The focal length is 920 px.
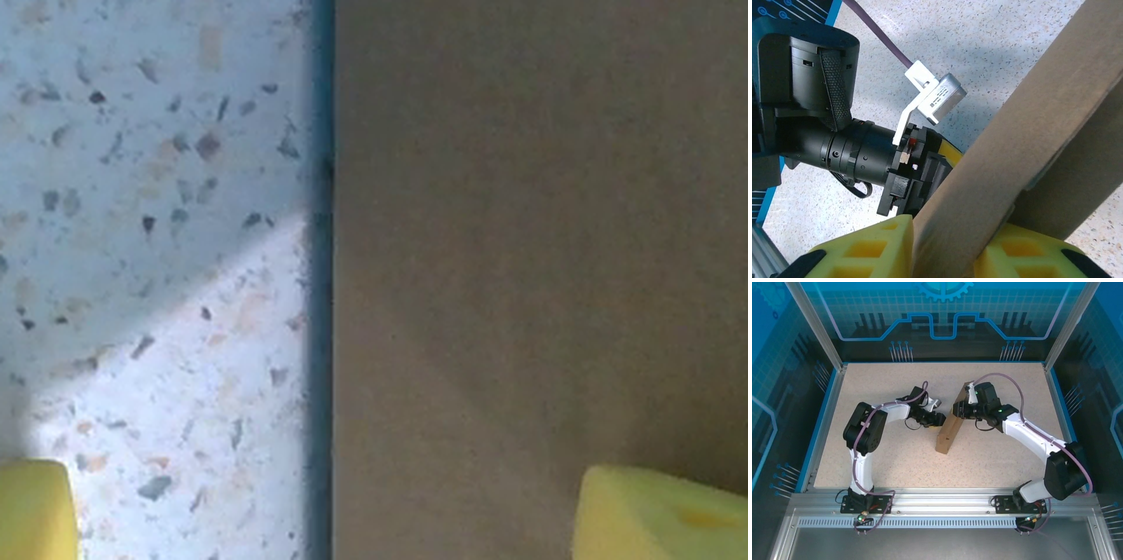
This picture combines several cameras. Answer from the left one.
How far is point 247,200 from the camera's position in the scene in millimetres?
111

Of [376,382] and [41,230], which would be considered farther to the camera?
[376,382]

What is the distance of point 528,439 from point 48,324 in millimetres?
54

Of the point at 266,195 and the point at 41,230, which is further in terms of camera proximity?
the point at 266,195

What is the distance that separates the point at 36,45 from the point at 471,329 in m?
0.057

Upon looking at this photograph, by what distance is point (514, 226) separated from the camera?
0.335 ft

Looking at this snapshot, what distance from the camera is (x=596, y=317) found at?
9.8 centimetres

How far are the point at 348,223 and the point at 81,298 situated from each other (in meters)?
0.036

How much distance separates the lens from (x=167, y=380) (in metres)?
0.107

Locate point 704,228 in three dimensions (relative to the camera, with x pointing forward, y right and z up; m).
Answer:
(0.089, 0.031, 0.005)

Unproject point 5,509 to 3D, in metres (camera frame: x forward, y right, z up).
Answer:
(0.079, -0.032, -0.020)

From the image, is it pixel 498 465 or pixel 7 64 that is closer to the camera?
pixel 7 64

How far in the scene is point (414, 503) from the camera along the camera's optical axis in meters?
0.120

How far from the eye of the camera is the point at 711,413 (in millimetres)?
93

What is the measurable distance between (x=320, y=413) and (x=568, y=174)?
51mm

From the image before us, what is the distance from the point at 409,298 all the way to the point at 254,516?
0.036m

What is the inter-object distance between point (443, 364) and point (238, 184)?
0.033 meters

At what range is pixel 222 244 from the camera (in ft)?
0.357

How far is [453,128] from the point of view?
0.104 metres

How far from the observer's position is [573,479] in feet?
0.342

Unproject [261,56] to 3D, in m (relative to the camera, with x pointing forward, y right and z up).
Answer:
(0.108, -0.014, 0.027)
